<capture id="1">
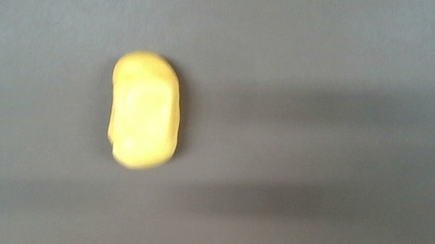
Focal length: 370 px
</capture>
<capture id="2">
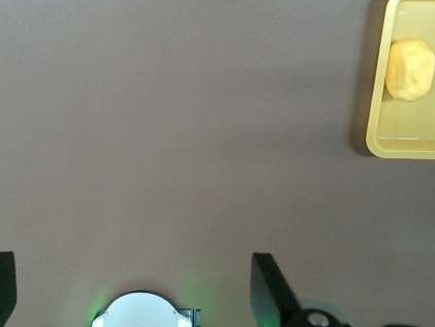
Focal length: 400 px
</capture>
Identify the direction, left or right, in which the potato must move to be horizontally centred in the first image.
right

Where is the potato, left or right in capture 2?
right

